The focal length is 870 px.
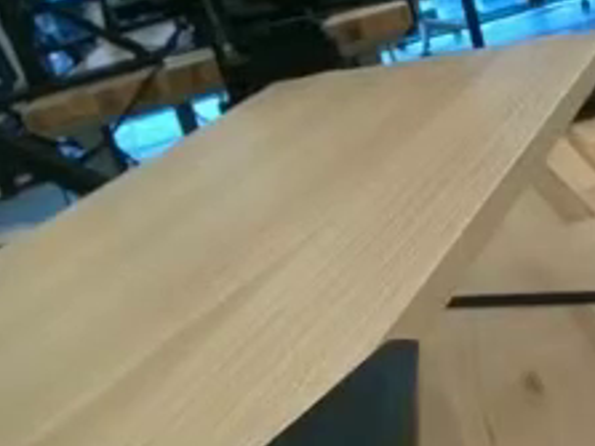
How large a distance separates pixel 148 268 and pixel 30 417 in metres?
0.084

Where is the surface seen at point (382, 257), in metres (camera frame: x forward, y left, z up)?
(0.244, -0.025, -0.010)

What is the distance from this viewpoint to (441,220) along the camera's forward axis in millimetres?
255

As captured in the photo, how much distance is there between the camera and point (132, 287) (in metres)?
0.288

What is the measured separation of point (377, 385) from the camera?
0.088 meters

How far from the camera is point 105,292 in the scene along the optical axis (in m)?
0.291

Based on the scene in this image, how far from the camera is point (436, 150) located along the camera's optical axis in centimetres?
32.3

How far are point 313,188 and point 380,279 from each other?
9.9 centimetres

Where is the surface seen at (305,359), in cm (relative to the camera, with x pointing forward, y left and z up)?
(20.4, -0.3, -3.2)

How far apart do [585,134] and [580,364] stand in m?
0.332

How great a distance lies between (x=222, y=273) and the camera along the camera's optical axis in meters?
0.272

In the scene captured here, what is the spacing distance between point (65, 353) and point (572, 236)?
0.363 m

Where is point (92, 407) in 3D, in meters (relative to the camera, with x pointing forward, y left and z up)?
(0.218, 0.048, -0.044)

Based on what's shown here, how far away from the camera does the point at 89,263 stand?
1.069 feet

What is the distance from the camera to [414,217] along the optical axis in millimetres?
262

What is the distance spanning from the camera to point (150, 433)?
0.645 ft
